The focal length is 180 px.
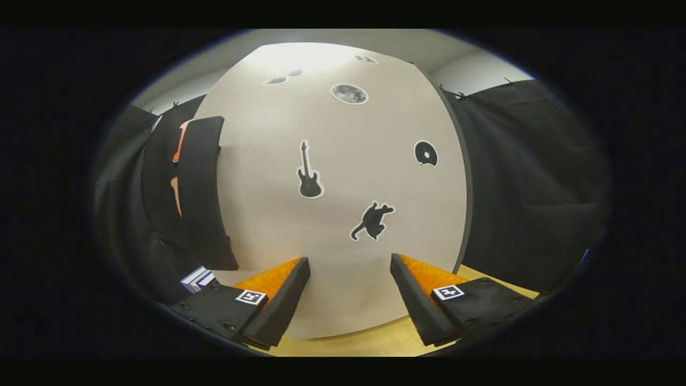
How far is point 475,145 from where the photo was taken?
0.84 meters

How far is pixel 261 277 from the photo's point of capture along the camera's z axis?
10.2 cm

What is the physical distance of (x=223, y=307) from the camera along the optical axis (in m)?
0.05

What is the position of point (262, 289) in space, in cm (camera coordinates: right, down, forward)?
(-5.2, 6.4, 8.6)

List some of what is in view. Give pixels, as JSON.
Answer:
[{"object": "disc", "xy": [426, 153]}, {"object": "moon", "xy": [349, 94]}, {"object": "guitar", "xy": [310, 171]}, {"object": "black vertical bar", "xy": [206, 193]}, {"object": "cabinet door", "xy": [343, 177]}, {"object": "cat", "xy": [372, 221]}]

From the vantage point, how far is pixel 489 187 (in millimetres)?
819

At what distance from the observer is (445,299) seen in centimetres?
6.6

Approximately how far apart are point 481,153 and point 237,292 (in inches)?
48.56

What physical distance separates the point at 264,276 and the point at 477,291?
13.7cm

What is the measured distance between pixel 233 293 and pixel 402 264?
12.4 centimetres

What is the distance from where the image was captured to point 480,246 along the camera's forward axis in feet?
2.83

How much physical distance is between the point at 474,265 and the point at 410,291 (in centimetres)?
120.1

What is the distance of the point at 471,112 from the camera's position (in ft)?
2.67

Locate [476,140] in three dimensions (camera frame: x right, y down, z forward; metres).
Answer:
(0.819, -0.429, 0.827)

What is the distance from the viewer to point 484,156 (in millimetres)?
812
